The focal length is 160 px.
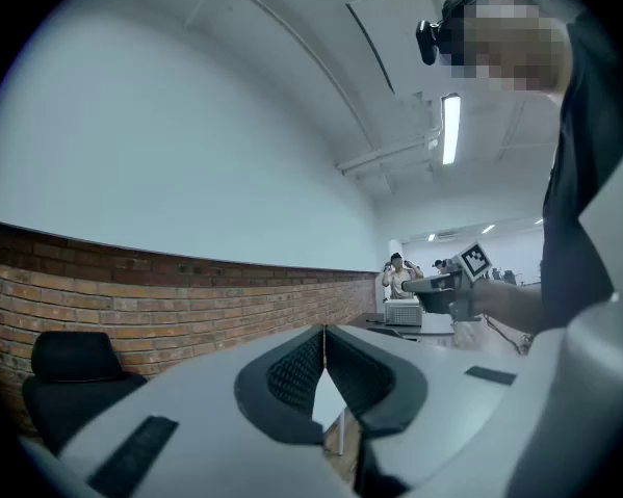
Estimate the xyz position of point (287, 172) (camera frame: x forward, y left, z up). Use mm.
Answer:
(1159, 191, 604)

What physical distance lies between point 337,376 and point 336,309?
1.781 m

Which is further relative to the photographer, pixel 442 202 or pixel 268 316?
pixel 442 202

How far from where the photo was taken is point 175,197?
544 millimetres

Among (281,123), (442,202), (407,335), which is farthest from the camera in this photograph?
(442,202)

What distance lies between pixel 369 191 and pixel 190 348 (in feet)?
11.714

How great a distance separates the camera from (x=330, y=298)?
1659mm

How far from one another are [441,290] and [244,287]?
0.958 m

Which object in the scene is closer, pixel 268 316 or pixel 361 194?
pixel 268 316

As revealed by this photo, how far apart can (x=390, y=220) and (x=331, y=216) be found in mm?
2131

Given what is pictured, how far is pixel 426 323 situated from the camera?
1440mm

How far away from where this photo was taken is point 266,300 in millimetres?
1030

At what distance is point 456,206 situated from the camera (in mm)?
2381

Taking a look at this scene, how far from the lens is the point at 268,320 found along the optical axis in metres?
1.010

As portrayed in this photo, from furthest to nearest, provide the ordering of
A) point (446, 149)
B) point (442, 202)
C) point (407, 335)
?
point (442, 202) → point (446, 149) → point (407, 335)

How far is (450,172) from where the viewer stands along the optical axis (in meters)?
2.453

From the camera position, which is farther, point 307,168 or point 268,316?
point 307,168

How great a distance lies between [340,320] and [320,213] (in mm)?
1275

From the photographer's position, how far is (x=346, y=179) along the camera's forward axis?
7.174 ft

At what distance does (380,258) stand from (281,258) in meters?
2.678

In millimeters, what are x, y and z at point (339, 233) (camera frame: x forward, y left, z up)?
(1730, -313, 175)

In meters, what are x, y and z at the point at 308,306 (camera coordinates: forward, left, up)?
(1.364, 0.030, -0.516)

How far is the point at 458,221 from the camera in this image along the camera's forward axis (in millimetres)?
2349
